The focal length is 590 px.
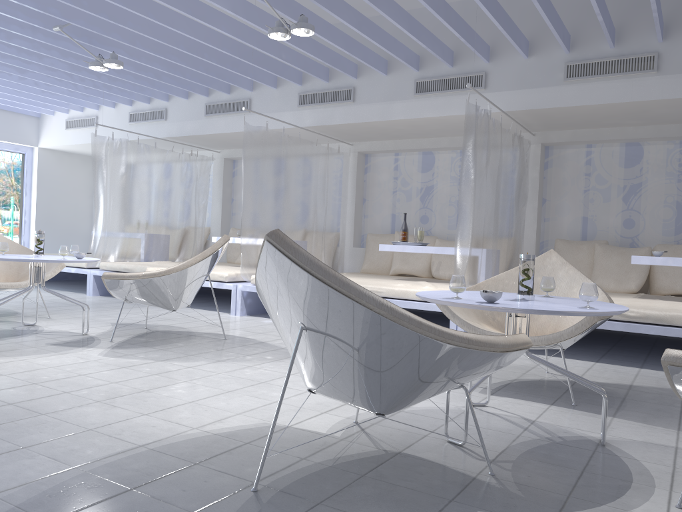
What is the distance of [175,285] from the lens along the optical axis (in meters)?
3.96

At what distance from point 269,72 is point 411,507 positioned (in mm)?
5190

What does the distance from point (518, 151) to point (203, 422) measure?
430cm

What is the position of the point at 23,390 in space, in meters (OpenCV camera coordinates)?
(-1.43, 0.60, 2.66)

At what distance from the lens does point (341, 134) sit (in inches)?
269

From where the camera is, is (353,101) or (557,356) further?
(353,101)

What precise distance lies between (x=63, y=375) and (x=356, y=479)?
72.3 inches

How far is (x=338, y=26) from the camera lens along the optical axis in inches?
247

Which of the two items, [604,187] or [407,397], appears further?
[604,187]

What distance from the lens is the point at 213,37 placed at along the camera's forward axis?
17.5 ft

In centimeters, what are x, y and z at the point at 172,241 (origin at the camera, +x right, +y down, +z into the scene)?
(-223, -20, 779)

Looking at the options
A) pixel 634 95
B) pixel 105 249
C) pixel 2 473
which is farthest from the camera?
pixel 105 249

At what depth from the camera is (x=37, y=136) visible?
29.7 feet

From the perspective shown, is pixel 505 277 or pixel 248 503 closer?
pixel 248 503

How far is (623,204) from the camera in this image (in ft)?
19.4

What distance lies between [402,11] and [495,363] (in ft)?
11.9

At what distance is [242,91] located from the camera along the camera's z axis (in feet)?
22.8

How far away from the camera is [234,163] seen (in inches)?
338

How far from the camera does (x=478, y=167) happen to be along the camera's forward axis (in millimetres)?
4736

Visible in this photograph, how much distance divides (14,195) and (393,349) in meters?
10.9

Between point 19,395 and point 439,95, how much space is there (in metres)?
4.44

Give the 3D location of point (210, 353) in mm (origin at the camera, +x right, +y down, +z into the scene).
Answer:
(-819, 614, 3717)

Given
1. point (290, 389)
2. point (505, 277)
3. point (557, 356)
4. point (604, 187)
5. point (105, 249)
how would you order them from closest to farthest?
point (290, 389) → point (505, 277) → point (557, 356) → point (604, 187) → point (105, 249)
